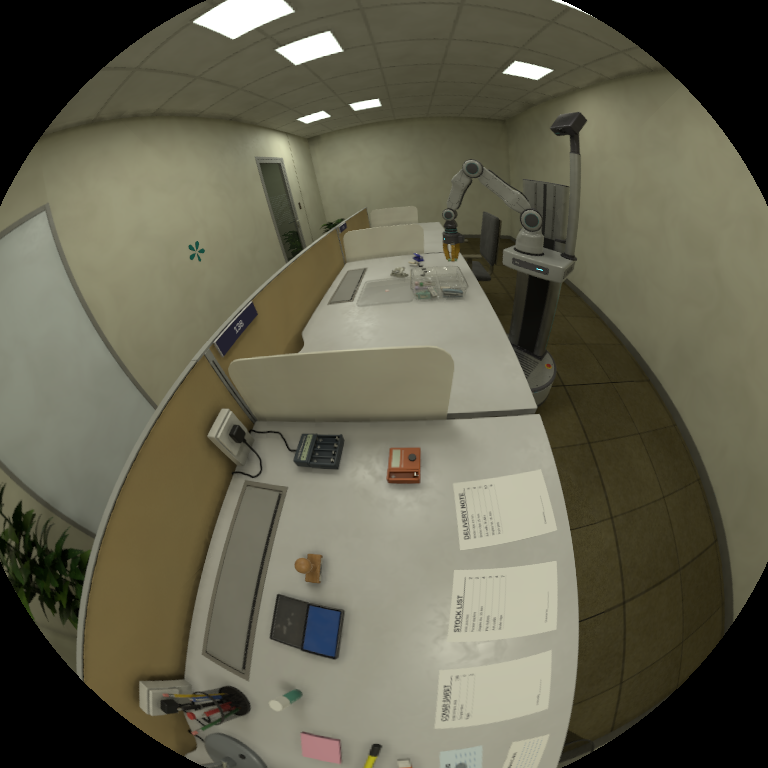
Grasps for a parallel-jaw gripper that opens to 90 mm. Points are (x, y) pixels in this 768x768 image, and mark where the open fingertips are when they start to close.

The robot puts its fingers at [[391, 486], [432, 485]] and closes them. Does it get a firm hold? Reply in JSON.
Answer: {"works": false, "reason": "finger_hits_object"}

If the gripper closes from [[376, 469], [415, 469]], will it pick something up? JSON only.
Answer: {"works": false, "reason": "finger_hits_object"}

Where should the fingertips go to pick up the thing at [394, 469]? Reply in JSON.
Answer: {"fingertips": [[384, 467], [424, 466]]}

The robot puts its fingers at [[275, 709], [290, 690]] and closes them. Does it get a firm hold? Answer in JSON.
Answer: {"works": true}

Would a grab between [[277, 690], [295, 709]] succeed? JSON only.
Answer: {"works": true}

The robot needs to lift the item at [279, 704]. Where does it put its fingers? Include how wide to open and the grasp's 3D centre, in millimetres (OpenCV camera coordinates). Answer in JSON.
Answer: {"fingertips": [[275, 692], [293, 709]], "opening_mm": 45, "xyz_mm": [-170, 541, 155]}

